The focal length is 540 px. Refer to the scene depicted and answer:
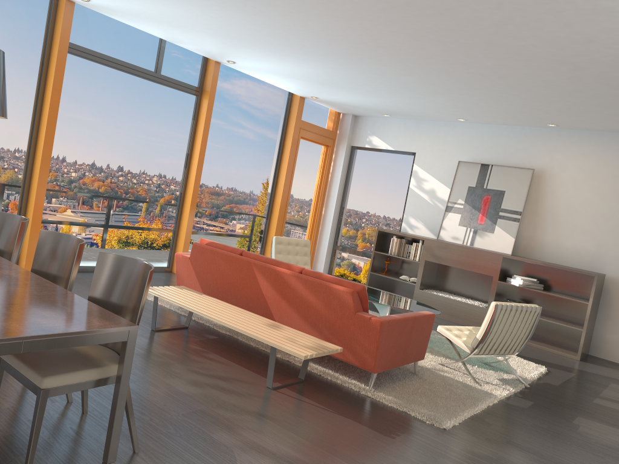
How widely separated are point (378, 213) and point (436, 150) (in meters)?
1.58

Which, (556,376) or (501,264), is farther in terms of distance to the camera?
(501,264)

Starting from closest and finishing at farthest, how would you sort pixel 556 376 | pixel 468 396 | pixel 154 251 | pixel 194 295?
pixel 468 396, pixel 194 295, pixel 556 376, pixel 154 251

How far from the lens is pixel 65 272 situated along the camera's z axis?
337 centimetres

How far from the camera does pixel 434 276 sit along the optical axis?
834 cm

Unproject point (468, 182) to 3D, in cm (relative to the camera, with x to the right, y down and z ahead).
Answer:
(255, -72, 861)

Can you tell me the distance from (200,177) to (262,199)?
1595mm

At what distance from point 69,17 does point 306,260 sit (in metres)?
4.36

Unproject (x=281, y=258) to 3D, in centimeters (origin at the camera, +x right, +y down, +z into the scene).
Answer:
(-39, 45, 768)

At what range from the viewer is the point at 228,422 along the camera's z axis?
3.35 metres

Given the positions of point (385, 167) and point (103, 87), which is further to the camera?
point (385, 167)

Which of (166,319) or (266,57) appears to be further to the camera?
(266,57)

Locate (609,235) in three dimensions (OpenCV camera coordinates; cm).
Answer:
(420, 11, 751)

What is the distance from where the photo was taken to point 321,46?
5.99 metres

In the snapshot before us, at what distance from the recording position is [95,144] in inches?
265

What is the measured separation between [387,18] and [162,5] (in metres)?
2.40

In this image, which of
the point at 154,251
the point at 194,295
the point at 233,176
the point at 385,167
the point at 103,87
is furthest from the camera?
the point at 385,167

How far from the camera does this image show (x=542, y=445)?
12.9 ft

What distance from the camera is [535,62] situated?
204 inches

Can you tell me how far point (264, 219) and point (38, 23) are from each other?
15.1 ft

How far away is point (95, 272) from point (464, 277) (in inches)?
243

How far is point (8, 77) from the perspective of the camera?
582 centimetres

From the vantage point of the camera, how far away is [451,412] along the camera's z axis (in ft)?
13.6
